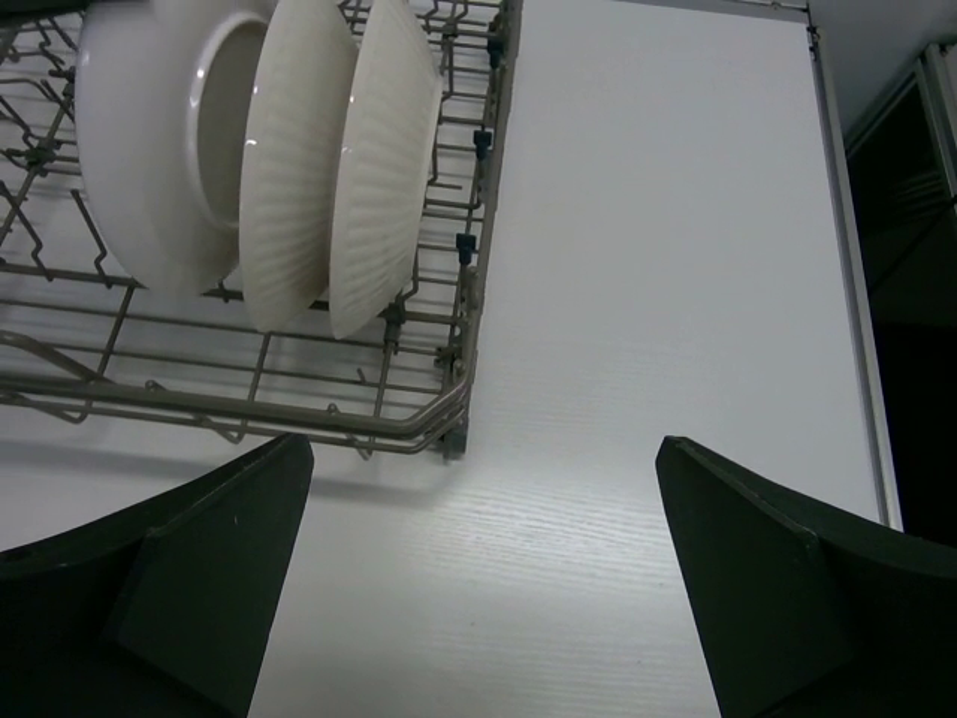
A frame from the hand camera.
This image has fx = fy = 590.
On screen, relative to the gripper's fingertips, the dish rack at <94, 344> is higher.
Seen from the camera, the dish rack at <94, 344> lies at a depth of 428 mm.
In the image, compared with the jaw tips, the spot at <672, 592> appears lower.
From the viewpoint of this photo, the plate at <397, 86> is 272 mm away.
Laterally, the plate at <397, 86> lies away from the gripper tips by 38 mm to the left.
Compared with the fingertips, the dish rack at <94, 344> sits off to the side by 285 mm to the left.
